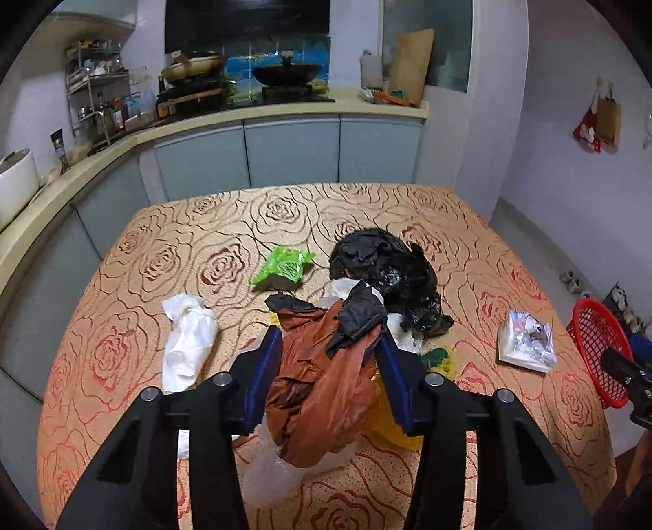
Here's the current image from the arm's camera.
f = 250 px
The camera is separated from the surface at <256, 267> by 28.3 centimeters.
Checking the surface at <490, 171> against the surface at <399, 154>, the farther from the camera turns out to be the surface at <399, 154>.
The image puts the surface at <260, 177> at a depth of 91.8 centimeters.
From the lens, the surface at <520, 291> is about 25.8 centimeters away.
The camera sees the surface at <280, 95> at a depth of 93.3 centimeters.
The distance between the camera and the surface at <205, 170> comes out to 83.4 centimeters.
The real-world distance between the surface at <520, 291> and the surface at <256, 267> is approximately 34.0 centimeters.
